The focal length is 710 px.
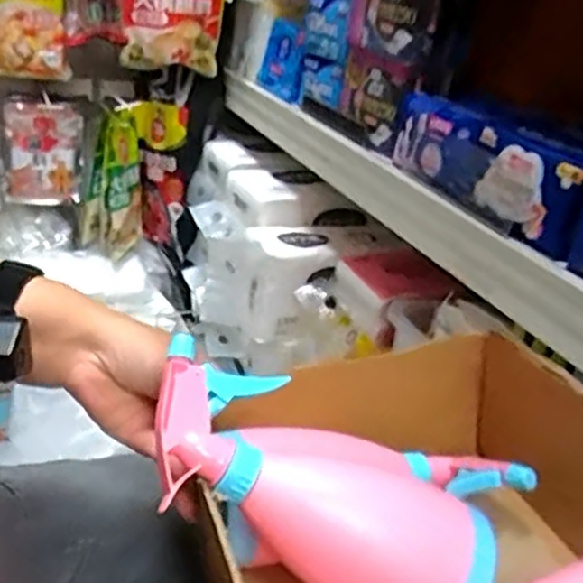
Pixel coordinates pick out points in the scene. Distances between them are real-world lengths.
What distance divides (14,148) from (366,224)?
61.6 centimetres

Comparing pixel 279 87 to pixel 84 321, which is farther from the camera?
pixel 279 87

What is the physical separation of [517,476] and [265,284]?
579mm

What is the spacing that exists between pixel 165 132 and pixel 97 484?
33.51 inches

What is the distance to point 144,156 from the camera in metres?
1.293

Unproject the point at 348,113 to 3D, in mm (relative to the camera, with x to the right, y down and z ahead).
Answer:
(76, -237, 950)

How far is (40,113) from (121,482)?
82.6 centimetres

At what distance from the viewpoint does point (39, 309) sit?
0.427 meters

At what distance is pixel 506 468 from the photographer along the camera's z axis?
473mm

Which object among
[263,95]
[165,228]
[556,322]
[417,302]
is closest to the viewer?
[556,322]

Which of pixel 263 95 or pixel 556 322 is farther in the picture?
pixel 263 95

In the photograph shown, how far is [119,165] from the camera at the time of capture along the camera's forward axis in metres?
1.159

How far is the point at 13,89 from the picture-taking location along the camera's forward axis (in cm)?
126.6

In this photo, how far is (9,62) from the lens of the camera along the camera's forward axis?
1114 millimetres

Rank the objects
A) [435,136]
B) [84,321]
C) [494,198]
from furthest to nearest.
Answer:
[435,136] → [494,198] → [84,321]

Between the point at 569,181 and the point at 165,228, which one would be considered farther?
the point at 165,228

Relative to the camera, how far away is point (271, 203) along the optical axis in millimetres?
1082

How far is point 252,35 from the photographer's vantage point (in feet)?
3.850

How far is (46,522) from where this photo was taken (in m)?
0.501

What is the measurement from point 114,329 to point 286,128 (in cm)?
68.9

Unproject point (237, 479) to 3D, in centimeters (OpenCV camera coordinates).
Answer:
(-2.8, 9.7, 36.6)

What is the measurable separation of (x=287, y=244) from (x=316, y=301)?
0.318 ft

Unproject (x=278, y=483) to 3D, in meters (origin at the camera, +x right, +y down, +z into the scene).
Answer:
(-0.007, 0.101, 0.377)
